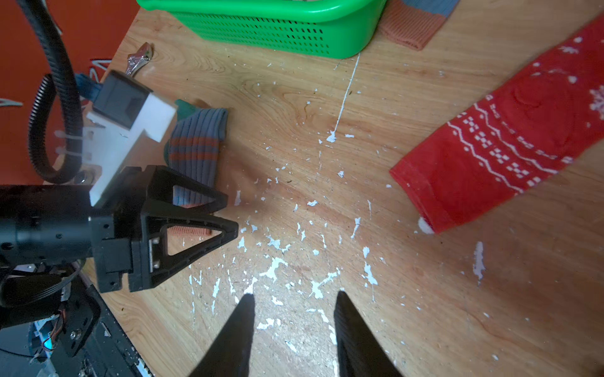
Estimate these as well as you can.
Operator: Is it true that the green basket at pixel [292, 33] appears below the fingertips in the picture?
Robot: No.
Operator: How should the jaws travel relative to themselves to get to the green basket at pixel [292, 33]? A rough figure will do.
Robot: 6 mm to the left, 124 mm up, 227 mm forward.
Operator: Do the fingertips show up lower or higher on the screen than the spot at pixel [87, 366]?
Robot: Higher.
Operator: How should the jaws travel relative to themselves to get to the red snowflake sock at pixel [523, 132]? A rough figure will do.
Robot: 196 mm to the right, 43 mm up, 122 mm forward.
